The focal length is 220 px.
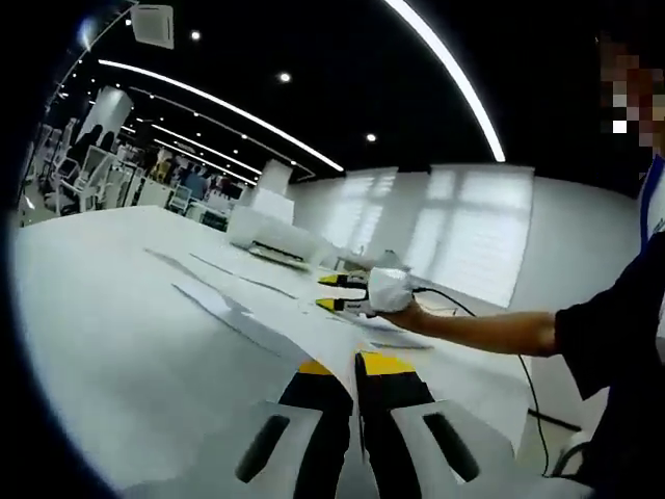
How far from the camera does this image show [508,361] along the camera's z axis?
448 mm

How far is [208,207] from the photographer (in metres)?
2.848

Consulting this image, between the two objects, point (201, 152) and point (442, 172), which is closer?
point (442, 172)

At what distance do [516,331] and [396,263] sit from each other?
2.356m

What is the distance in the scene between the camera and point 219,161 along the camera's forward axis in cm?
536.0

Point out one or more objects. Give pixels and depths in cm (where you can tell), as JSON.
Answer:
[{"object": "papers", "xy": [223, 307], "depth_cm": 23.8}, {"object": "white table", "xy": [94, 312]}, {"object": "white printer-like box", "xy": [273, 240], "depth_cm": 82.4}]

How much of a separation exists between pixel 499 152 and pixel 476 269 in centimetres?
142.1

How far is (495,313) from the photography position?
6.317 feet

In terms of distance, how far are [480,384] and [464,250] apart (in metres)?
2.507

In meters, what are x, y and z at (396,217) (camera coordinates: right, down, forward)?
(0.732, -0.523, 3.493)

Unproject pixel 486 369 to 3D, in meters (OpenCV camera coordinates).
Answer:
(0.287, 0.253, 0.348)

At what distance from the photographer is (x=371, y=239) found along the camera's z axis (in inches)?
147.54

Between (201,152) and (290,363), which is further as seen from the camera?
(201,152)

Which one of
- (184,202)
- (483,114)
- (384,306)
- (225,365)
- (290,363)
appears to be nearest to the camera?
(225,365)

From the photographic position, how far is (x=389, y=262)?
2.699 meters

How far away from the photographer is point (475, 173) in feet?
8.648

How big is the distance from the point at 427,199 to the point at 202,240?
124.28 inches

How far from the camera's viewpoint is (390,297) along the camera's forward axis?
1.153ft
